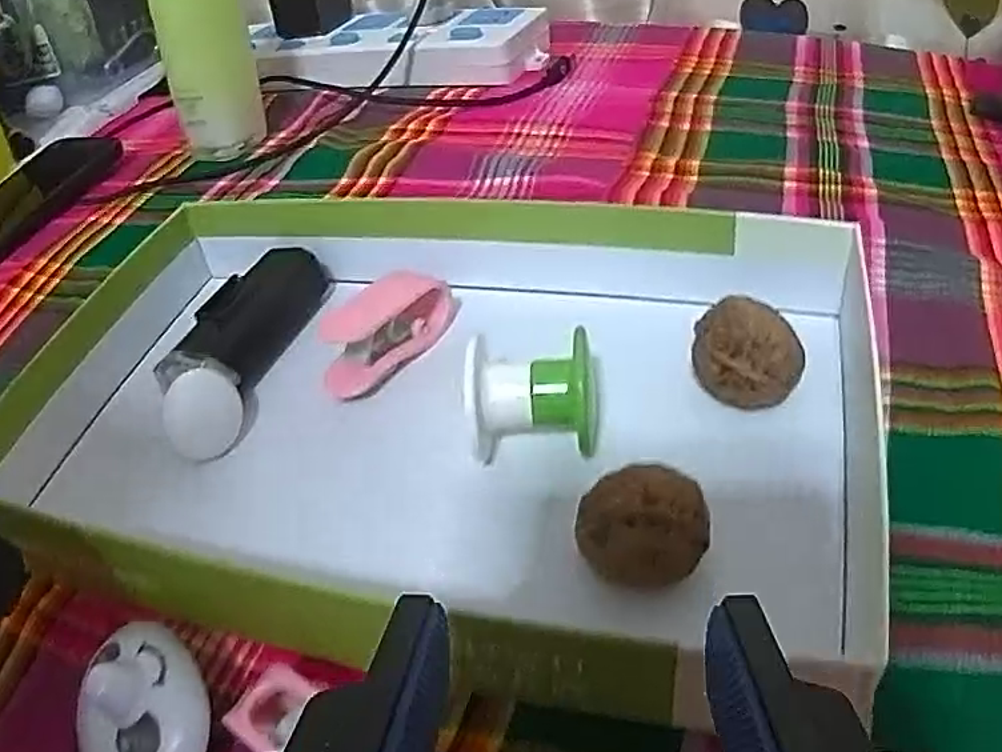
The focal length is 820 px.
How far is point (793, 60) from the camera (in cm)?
44.3
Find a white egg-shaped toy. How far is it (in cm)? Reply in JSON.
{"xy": [137, 714], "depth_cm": 14.9}
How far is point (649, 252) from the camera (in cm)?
25.4
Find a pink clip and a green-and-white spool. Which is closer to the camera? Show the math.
Pink clip: pixel (381, 320), depth: about 23.3 cm
Green-and-white spool: pixel (534, 394), depth: about 20.6 cm
Compare the depths: 20.6 < 23.3
Closer to the camera: green-and-white spool
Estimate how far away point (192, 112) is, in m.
0.38
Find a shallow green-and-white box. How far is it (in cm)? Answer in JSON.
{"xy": [786, 244], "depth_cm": 24.0}
